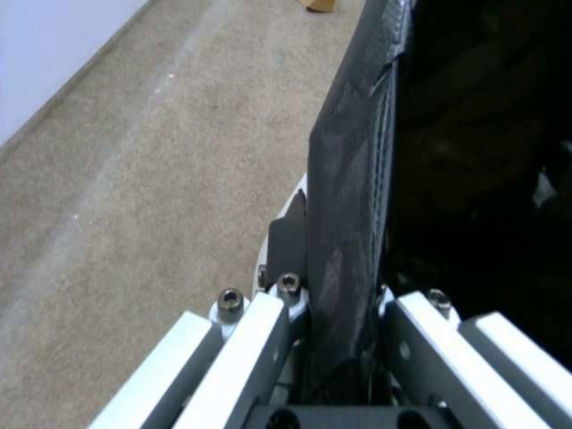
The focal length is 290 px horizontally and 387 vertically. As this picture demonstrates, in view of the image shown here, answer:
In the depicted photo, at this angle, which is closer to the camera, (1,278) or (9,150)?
(1,278)

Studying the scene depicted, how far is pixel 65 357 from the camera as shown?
33.1 centimetres

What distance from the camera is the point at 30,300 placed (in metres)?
0.36

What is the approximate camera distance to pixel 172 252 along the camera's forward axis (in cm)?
41.7

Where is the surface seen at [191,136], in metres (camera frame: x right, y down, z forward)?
(-0.181, -0.112, 0.551)

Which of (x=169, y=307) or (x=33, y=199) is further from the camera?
(x=33, y=199)

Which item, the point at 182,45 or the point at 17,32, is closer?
the point at 17,32

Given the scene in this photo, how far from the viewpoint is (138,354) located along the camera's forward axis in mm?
343

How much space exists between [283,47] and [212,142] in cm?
35.3

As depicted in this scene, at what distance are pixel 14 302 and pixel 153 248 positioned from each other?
0.16 meters

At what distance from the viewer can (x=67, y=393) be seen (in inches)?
12.32

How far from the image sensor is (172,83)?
0.64 metres

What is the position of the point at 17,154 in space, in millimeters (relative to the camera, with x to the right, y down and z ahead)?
(-451, -76, 480)

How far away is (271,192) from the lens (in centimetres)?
50.0

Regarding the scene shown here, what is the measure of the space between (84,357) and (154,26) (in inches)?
26.40

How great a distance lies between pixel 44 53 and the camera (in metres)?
0.51

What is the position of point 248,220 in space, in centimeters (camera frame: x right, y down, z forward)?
(-5.9, 0.7, 46.2)

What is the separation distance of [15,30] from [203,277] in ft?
1.42

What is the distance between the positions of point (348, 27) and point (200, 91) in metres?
0.51

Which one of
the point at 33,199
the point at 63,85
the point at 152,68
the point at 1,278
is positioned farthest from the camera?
the point at 152,68

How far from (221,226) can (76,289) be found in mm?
199

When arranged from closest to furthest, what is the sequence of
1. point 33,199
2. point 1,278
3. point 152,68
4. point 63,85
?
point 1,278 → point 33,199 → point 63,85 → point 152,68

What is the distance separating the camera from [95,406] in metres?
0.31
